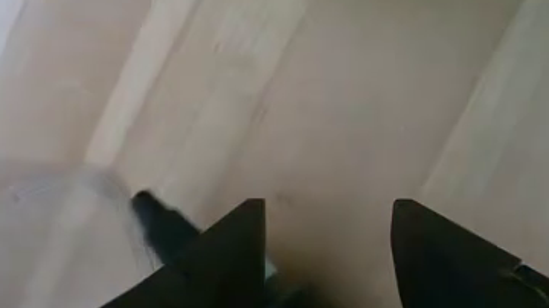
The distance from the camera to the spot at pixel <528, 288> is 2.6 inches.
The distance between the camera and the spot at pixel <496, 83> comes out to 4.3 inches.
Going straight from the spot at pixel <60, 214> to the spot at pixel <540, 25> covers 5.3 inches.
Relative to the camera, the spot at pixel <60, 214> sits at a depth of 5.7 inches.
